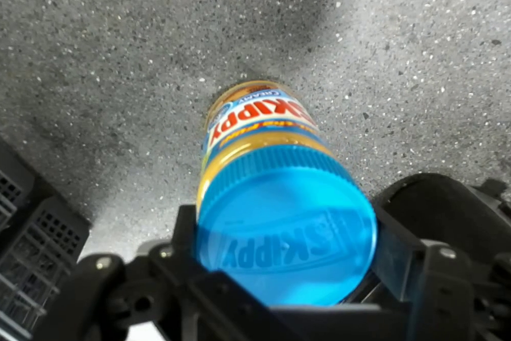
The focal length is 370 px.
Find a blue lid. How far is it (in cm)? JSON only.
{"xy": [287, 233], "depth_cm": 15.0}
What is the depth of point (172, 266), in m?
0.111
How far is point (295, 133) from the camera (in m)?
0.176
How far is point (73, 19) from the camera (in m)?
0.239
